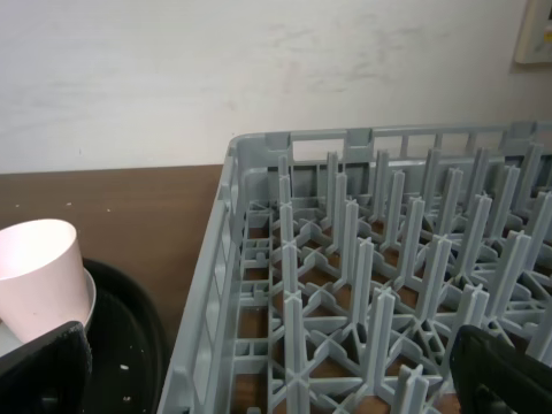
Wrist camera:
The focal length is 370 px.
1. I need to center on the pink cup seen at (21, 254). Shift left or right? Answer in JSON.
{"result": "left"}
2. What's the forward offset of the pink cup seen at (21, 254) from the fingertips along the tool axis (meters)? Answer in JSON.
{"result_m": 0.193}
